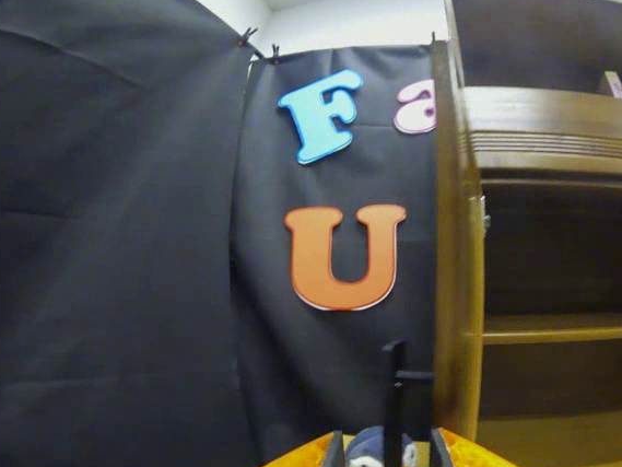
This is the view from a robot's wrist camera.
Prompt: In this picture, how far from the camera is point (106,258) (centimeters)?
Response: 55.1 cm

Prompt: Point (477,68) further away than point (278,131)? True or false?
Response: false

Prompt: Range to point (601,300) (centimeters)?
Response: 49.9 cm

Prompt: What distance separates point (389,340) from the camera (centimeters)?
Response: 78.7 cm

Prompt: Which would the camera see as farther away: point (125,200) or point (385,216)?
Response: point (385,216)

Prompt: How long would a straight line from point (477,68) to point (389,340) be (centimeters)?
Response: 83.7 cm

